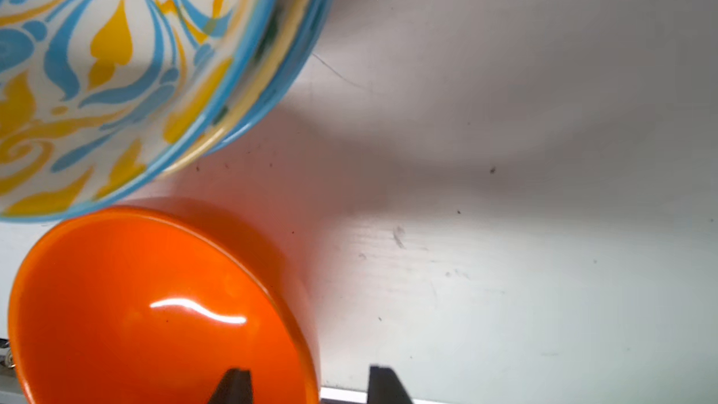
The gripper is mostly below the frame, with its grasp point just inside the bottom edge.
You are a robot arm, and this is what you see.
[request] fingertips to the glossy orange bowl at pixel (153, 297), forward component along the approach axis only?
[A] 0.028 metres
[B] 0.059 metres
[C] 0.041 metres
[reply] [B]
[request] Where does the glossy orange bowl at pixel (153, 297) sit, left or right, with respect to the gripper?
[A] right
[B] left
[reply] [B]
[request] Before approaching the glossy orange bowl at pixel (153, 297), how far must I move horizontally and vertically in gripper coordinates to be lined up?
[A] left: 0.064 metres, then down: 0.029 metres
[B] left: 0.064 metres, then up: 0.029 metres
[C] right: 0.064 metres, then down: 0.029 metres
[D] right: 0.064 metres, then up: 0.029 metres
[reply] [A]
